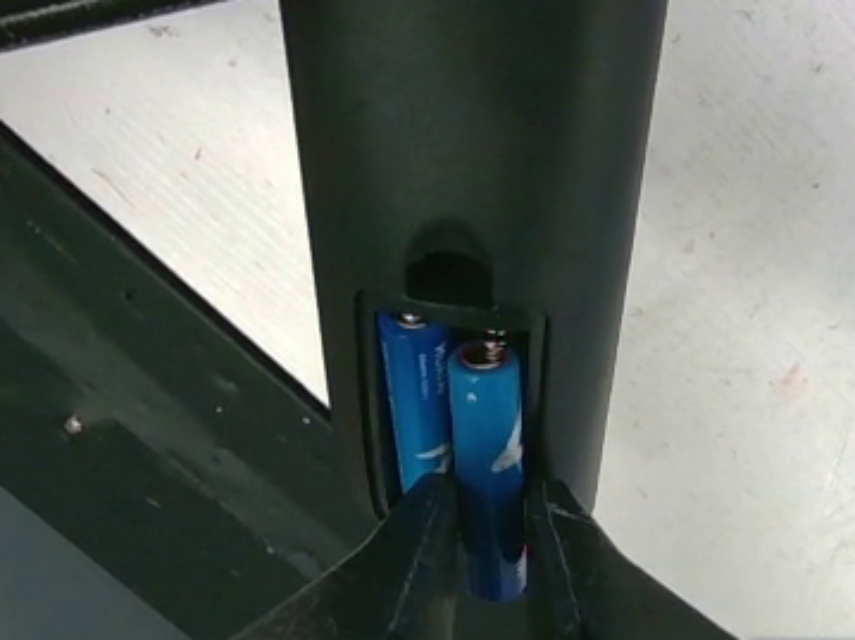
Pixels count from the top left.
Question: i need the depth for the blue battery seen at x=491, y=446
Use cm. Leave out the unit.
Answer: 13.8

